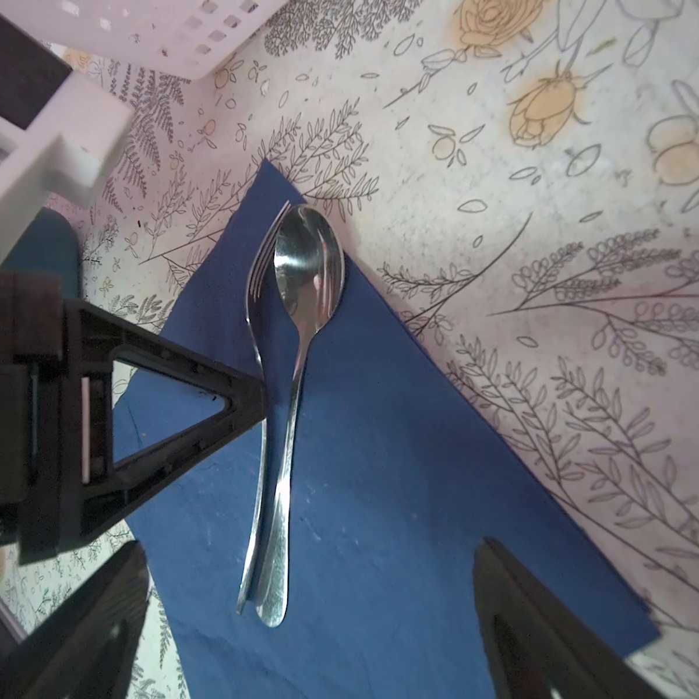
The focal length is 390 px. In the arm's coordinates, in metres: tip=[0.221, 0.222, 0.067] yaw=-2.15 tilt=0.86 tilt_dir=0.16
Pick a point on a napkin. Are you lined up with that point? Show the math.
Napkin: at (393, 484)
Spot straight below the gripper: (400, 511)
Offset right in the image: about -0.002 m
Offset up in the image: about 0.008 m
Image right, in the arm's axes = (cos(yaw), sin(yaw)) = (cos(-2.15), sin(-2.15)) = (-0.547, -0.837)
Image up, in the arm's axes = (-sin(yaw), cos(yaw)) = (0.837, -0.547)
Move = offset right * image right + offset up * image up = -0.002 * (-0.547, -0.837) + 0.008 * (0.837, -0.547) = (0.008, -0.003) m
Goal = tip + move = (0.221, 0.222) + (0.008, -0.003) = (0.229, 0.219) m
Length of the move = sqrt(0.008^2 + (-0.003)^2) = 0.009 m
Lined up (within 0.02 m)? 0.009 < 0.02, so yes
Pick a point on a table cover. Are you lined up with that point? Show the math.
Table cover: at (606, 303)
Spot straight below the gripper: (400, 511)
Offset right in the image: about 0.062 m
Offset up in the image: about 0.060 m
Image right, in the arm's axes = (cos(yaw), sin(yaw)) = (cos(-2.15), sin(-2.15)) = (-0.547, -0.837)
Image up, in the arm's axes = (-sin(yaw), cos(yaw)) = (0.837, -0.547)
Move = offset right * image right + offset up * image up = 0.062 * (-0.547, -0.837) + 0.060 * (0.837, -0.547) = (0.016, -0.085) m
Goal = tip + move = (0.221, 0.222) + (0.016, -0.085) = (0.237, 0.137) m
Length of the move = sqrt(0.016^2 + (-0.085)^2) = 0.086 m
Lined up (within 0.02 m)? 0.086 >= 0.02, so no
